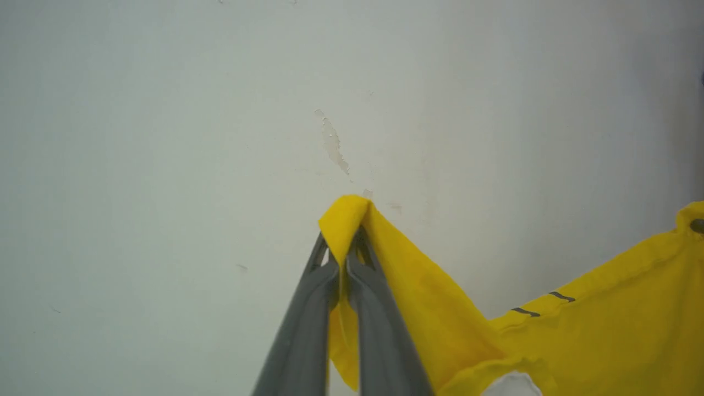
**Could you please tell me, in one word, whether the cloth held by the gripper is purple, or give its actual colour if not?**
Yellow

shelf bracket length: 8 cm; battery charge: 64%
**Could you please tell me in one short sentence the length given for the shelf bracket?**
The shelf bracket's length is given as 8 cm.

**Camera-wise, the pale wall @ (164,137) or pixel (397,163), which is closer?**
pale wall @ (164,137)

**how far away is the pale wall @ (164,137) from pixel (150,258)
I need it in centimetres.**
12.6

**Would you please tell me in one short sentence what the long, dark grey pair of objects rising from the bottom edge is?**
They appear to be the fingers of the gripper.

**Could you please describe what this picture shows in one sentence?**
A gripper with dark fingers is holding up part of a yellow cloth item in front of a pale surface with a few scuffs and marks.

